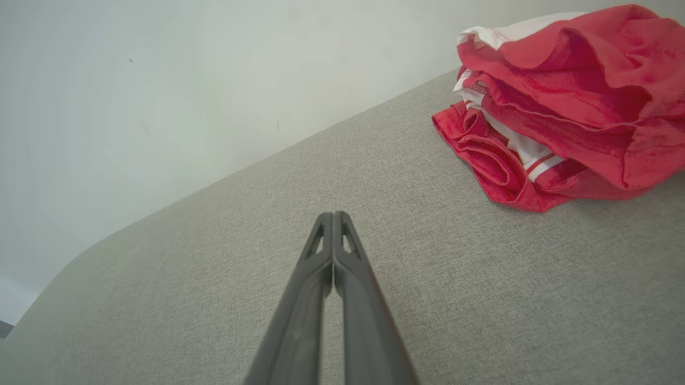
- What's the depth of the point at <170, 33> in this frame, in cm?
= 48
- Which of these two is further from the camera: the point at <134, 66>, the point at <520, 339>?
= point at <134, 66>
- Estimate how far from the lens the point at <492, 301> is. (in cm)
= 15
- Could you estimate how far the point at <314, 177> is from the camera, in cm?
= 31
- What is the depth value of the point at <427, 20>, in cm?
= 51
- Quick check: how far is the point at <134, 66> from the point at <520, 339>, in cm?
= 72
